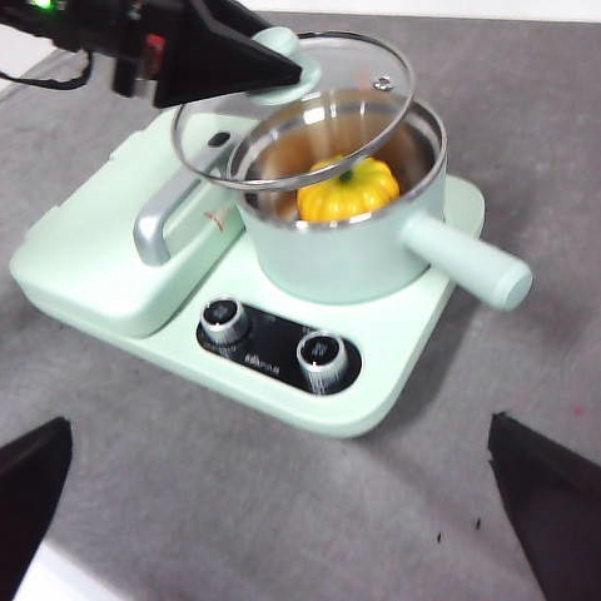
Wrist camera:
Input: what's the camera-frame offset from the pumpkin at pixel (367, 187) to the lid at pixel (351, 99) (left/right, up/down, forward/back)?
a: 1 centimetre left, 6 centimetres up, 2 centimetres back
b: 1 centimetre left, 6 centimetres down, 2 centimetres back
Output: a
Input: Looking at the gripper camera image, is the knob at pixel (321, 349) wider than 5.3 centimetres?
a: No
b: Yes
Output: a
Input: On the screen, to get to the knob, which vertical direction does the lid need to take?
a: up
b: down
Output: b
